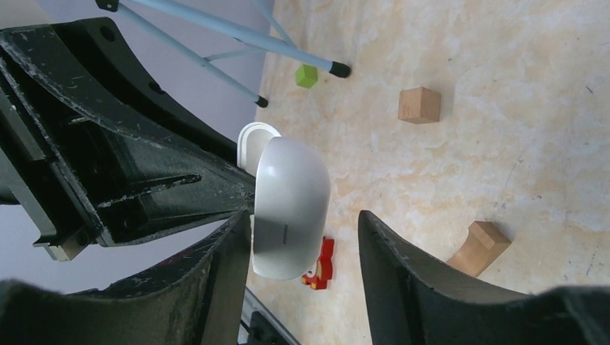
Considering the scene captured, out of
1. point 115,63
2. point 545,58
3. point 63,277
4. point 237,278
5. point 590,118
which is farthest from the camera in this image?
point 63,277

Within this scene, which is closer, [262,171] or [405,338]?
[405,338]

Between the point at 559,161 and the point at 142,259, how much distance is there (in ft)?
2.328

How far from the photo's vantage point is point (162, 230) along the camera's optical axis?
164mm

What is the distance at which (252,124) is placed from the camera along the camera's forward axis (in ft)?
0.491

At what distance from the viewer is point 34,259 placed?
1.960 feet

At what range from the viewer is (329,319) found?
0.454m

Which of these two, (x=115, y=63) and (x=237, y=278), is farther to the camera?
(x=115, y=63)

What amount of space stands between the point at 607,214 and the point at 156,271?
28.0cm

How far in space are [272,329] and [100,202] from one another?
468 mm

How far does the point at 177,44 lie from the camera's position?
526 mm

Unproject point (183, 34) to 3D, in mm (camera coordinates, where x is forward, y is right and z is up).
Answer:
(666, -236, 268)

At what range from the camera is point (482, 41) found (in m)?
0.314

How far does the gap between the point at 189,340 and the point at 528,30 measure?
13.24 inches

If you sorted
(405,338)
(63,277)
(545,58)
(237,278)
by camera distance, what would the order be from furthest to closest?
(63,277) > (545,58) > (237,278) > (405,338)

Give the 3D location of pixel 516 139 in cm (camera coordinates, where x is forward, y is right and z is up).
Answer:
(28.0, 17.7, 2.8)

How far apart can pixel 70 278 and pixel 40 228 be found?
1.952 ft

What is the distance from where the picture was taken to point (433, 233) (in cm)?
33.7

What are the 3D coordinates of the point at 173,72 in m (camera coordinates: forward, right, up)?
(0.670, -0.257, 0.195)

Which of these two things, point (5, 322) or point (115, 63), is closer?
point (5, 322)

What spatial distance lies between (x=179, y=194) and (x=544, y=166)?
265 millimetres

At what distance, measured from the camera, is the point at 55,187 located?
153mm

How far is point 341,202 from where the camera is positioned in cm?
46.1
